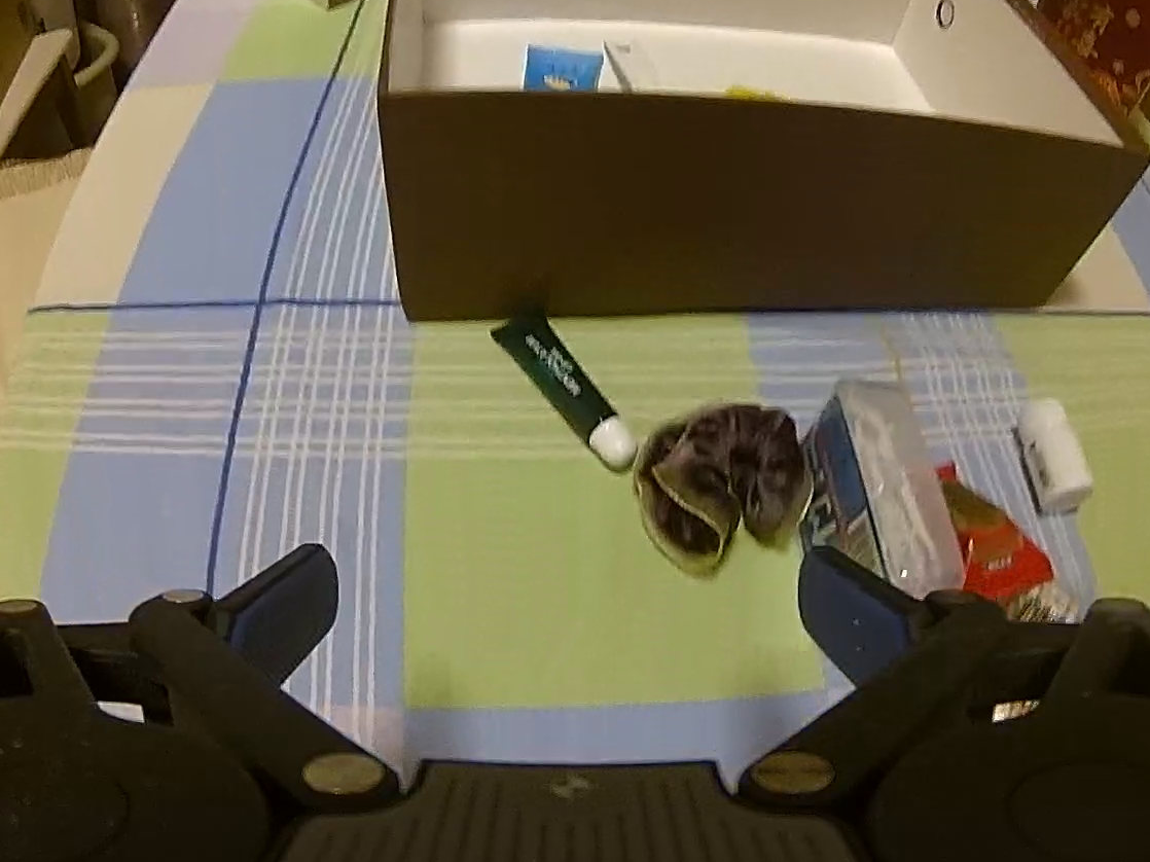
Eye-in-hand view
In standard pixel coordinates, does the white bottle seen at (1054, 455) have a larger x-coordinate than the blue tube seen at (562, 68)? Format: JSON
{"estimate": "yes"}
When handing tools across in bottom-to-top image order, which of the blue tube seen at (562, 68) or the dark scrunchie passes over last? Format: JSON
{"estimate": "the blue tube"}
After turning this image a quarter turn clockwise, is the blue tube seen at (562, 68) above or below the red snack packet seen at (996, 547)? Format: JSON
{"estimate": "above"}
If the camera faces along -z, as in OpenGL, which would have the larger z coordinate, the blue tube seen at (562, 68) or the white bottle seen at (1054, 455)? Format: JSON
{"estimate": "the white bottle"}
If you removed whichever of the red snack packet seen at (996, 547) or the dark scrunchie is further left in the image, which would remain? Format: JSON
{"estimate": "the red snack packet"}
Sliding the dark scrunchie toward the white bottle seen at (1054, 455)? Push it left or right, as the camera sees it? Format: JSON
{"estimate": "right"}
